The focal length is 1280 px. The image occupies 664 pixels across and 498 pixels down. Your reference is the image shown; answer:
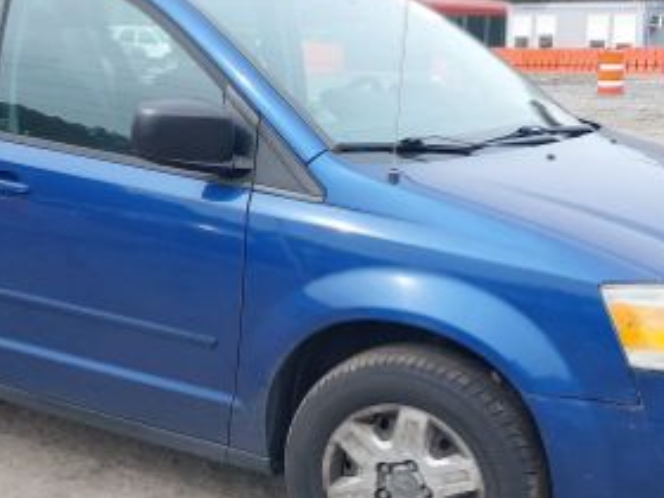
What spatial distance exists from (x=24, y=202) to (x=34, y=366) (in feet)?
1.83

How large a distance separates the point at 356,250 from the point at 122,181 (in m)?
0.82

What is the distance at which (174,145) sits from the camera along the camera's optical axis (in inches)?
141

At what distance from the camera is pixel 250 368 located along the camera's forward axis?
3741 millimetres

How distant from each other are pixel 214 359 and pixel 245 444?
28 centimetres

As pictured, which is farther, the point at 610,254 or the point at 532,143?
the point at 532,143

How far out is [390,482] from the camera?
3559 millimetres

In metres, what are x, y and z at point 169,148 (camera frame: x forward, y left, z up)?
(3.58, 0.46, 0.28)

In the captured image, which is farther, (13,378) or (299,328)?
(13,378)

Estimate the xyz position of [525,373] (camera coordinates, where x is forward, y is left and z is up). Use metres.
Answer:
(3.33, -0.50, -0.32)

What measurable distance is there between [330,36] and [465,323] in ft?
4.46

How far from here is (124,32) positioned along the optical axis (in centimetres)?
404

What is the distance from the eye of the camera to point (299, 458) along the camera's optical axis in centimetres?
367

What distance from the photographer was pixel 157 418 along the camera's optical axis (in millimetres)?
3983

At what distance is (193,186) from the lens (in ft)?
12.4

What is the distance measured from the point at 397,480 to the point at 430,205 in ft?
2.52

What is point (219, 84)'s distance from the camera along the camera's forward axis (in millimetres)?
3822

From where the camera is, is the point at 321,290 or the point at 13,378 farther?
the point at 13,378

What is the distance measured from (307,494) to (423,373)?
55 centimetres

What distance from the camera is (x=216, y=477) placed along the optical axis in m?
4.51

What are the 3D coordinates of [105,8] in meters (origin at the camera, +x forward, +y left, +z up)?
(4.09, 0.72, 0.77)
